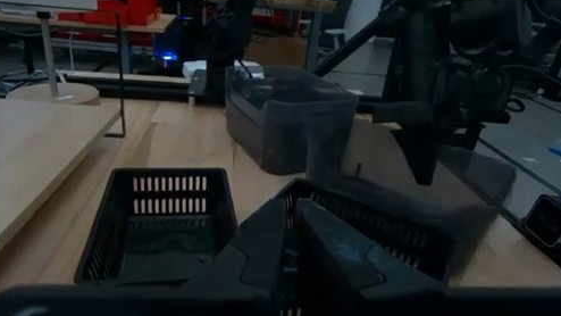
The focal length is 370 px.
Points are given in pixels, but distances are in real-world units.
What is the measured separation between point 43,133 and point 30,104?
0.399ft

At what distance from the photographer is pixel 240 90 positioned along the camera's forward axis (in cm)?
60.4

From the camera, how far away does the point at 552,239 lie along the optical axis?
399 mm

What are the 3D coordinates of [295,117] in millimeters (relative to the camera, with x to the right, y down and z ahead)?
(19, -52, 473)

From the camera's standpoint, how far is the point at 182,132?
59.5 cm

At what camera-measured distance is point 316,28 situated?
2437 mm

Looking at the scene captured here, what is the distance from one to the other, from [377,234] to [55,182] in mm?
326

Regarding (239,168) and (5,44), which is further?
(5,44)

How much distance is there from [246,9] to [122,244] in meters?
0.471

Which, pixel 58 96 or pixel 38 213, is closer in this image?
pixel 38 213

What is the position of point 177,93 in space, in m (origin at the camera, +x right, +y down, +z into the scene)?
(-0.209, -0.130, 0.736)

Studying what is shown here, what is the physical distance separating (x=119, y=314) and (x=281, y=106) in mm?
435

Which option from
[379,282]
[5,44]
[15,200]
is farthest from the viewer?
[5,44]

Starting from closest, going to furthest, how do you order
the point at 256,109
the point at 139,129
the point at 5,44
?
the point at 256,109
the point at 139,129
the point at 5,44

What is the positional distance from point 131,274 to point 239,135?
0.997 ft

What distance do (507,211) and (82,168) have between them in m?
0.539

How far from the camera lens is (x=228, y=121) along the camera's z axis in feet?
1.980

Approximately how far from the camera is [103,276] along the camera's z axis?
27.3cm

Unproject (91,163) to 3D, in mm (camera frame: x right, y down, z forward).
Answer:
(-250, 7, 472)

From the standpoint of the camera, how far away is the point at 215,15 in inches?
26.43

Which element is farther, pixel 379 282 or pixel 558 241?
pixel 558 241

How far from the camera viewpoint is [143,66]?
313.9cm

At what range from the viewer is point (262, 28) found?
9.382 ft
